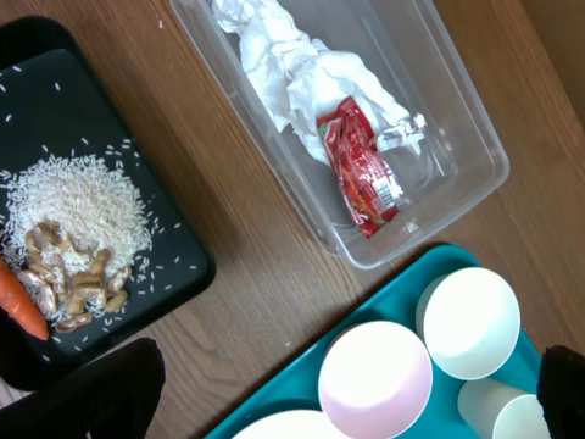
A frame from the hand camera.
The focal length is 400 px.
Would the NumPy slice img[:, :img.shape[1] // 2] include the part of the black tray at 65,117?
Yes.
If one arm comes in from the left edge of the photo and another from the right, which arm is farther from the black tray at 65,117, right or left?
Right.
